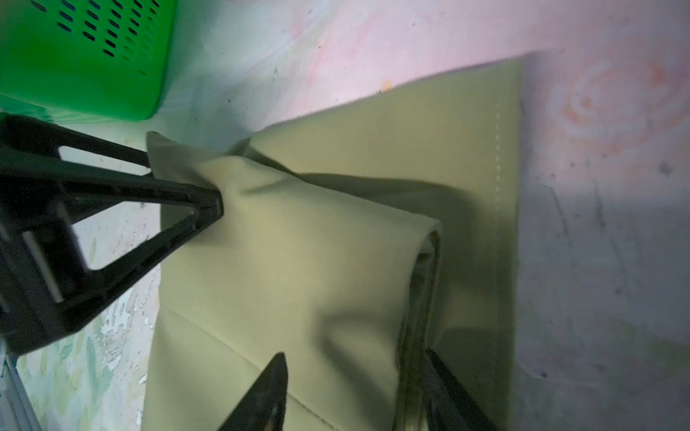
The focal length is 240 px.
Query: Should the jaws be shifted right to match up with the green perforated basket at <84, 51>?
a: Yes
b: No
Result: b
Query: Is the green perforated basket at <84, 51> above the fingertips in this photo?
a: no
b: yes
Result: b
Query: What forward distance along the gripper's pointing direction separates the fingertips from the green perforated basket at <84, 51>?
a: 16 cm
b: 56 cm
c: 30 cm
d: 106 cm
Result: a
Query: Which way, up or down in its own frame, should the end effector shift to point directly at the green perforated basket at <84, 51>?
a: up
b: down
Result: a
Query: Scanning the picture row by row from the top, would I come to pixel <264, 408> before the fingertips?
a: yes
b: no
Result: b
